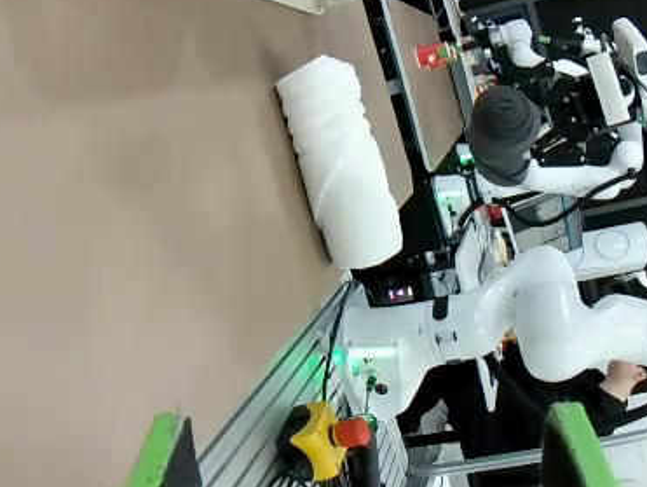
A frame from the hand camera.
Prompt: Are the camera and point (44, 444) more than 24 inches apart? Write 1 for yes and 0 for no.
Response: 0

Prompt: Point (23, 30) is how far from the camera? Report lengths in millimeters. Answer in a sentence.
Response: From the lens, point (23, 30) is about 308 millimeters away.

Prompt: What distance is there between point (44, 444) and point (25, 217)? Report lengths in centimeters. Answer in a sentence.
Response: Point (44, 444) and point (25, 217) are 11.0 centimeters apart.

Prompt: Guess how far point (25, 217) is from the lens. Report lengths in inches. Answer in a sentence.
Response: The range from the camera to point (25, 217) is 11.5 inches.

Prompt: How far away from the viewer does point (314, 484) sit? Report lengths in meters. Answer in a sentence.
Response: From where the picture was taken, point (314, 484) is about 0.819 meters away.

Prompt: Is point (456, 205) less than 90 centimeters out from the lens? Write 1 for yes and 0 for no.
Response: 0

